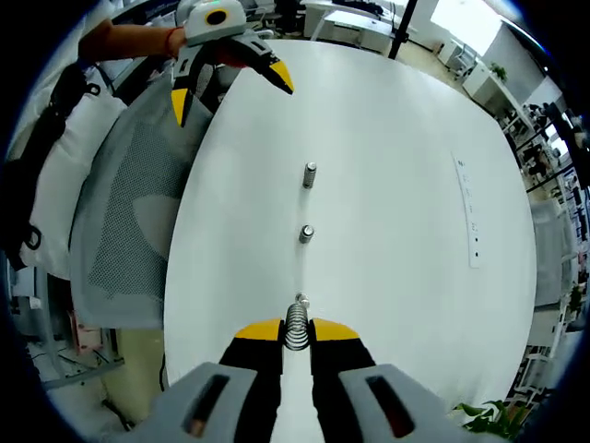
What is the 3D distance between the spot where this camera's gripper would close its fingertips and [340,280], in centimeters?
15.5

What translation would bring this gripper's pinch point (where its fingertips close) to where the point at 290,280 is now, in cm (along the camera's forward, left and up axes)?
(14.1, 1.4, -1.0)

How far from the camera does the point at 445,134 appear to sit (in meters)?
0.365

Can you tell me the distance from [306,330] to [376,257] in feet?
0.685

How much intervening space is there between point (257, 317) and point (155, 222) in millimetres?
237

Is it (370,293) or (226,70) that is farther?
(226,70)

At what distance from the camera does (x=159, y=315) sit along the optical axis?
0.788 ft

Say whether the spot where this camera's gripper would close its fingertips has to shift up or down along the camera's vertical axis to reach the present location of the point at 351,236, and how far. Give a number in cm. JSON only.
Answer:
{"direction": "up", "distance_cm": 5.0}

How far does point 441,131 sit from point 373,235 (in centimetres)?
38.7

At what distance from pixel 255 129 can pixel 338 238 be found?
0.249 m

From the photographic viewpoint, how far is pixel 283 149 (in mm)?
317

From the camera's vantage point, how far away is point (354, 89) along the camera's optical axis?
376 mm

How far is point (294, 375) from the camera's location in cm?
23.1

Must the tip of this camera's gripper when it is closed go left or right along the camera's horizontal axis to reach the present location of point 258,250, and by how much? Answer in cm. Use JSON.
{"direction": "left", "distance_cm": 6.1}

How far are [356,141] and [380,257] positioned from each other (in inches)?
8.52

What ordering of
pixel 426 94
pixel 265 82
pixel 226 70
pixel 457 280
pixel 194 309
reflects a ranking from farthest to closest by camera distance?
pixel 226 70 → pixel 426 94 → pixel 265 82 → pixel 457 280 → pixel 194 309

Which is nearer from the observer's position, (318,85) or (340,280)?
(340,280)

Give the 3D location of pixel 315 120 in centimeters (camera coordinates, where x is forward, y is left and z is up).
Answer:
(33.9, -3.4, 21.3)

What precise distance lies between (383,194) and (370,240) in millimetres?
87

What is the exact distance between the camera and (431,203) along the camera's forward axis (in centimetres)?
30.8

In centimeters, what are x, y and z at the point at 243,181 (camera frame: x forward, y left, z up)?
(29.9, 8.8, 7.7)

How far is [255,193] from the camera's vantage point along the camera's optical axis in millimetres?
295

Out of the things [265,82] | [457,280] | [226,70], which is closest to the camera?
[457,280]

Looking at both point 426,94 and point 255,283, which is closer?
point 255,283

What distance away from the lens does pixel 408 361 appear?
23.7cm

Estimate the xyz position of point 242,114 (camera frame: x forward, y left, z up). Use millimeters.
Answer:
(336, 113, 233)

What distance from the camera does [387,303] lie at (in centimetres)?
26.2
